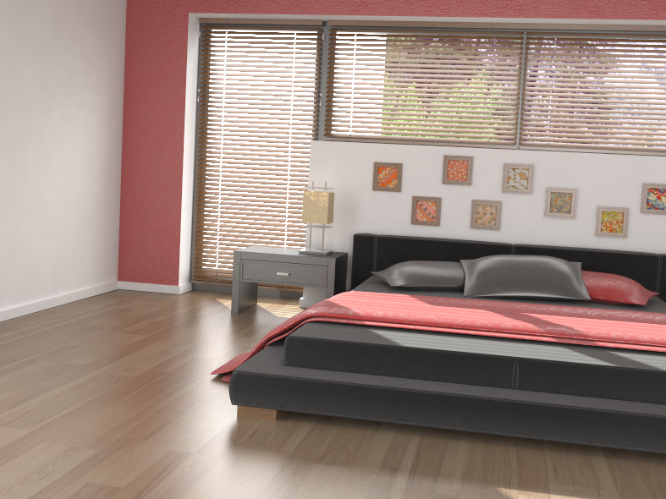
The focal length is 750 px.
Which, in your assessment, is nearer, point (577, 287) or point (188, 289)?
point (577, 287)

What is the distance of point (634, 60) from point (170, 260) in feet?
12.0

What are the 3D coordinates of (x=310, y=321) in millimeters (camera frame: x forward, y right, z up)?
(3370, -101, -322)

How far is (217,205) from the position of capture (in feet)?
19.3

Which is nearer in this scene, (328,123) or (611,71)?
(611,71)

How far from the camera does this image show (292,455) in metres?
2.62

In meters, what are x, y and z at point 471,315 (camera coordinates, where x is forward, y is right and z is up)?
(3.42, 0.64, -0.30)

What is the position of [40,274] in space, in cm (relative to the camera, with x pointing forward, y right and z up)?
(488, -187, -16)

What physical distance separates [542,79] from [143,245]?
10.5 ft

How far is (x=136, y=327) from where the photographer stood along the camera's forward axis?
4.52 meters

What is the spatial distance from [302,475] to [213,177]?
3.75 m

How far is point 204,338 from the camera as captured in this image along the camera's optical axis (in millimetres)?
4312

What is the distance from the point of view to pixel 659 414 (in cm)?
264

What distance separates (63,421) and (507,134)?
360 centimetres

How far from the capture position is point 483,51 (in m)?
5.29

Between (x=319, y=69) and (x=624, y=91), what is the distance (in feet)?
7.19

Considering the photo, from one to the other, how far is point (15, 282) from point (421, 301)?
98.5 inches

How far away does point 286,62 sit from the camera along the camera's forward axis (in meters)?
5.60

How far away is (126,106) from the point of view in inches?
225

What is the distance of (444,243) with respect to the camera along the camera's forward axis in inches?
196

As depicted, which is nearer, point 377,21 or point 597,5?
point 597,5

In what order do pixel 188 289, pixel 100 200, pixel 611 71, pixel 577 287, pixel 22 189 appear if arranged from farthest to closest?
1. pixel 188 289
2. pixel 100 200
3. pixel 611 71
4. pixel 22 189
5. pixel 577 287

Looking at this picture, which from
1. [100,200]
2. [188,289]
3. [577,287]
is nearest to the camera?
[577,287]
